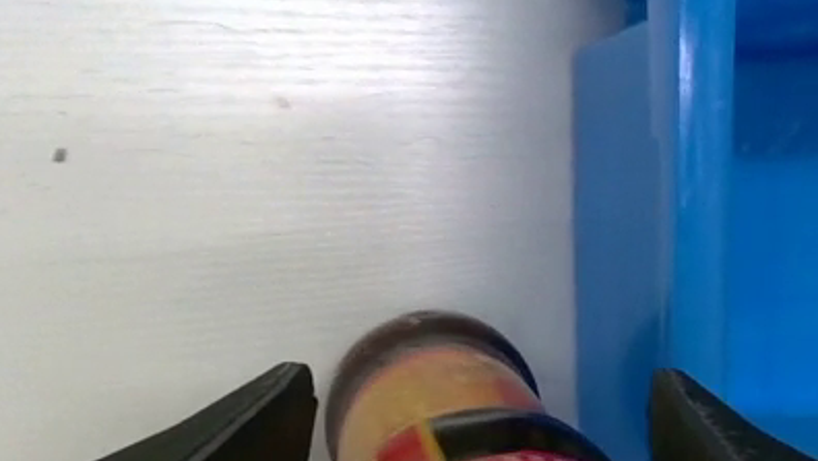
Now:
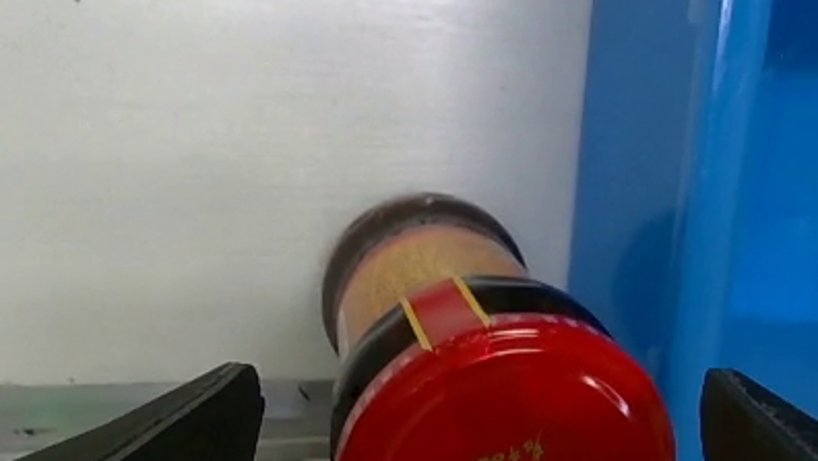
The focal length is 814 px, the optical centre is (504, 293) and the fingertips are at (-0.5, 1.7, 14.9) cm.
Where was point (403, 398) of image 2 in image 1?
out of view
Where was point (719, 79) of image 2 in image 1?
[686, 189]
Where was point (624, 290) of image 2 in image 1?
[629, 400]
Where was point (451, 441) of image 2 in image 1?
out of view
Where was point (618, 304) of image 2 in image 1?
[625, 415]
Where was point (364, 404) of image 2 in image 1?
out of view
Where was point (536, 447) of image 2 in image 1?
out of view
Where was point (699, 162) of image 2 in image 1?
[675, 271]
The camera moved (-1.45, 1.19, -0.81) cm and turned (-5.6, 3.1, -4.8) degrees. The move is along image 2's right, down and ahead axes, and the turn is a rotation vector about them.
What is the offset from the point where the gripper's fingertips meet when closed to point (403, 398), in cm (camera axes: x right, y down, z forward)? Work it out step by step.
Same point in image 1: out of view, so can't triangulate
Estimated depth ~ 14.1 cm
Right of the camera = (x - centre x) * depth / focal length = (403 - 504) * 14.1 / 814 = -1.7 cm
Down from the camera = (y - centre y) * depth / focal length = (398 - 293) * 14.1 / 814 = 1.8 cm
Offset = (right, down, depth) - fingertips = (-1.7, 1.8, 14.1) - (-0.5, 1.7, 14.9) = (-1.2, 0.1, -0.8) cm
Between the fingers? yes
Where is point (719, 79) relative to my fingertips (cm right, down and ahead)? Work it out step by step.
Same point in image 1: (686, 189)
Lens distortion: small
Without the rotation = (686, 189) rotated by (5.6, -3.1, 4.8) degrees = (654, 123)
Disparity in x = 654 - 719 = -65 px
Pixels from centre = 654 - 504 = 150 px
Depth = (focal length * move right - pixels from centre * move ahead) / disparity = (814 * (-1.45) - 150 * (-0.81)) / (-65) = (-1180.3 - (-121.5)) / (-65) = -1058.8 / (-65) = 16.3 cm
Right of the camera = (x - centre x) * depth / focal length = (719 - 504) * 16.3 / 814 = 4.3 cm
Down from the camera = (y - centre y) * depth / focal length = (79 - 293) * 16.3 / 814 = -4.3 cm
Offset = (right, down, depth) - fingertips = (4.3, -4.3, 16.3) - (-0.5, 1.7, 14.9) = (4.8, -6.0, 1.4) cm
Between the fingers? no
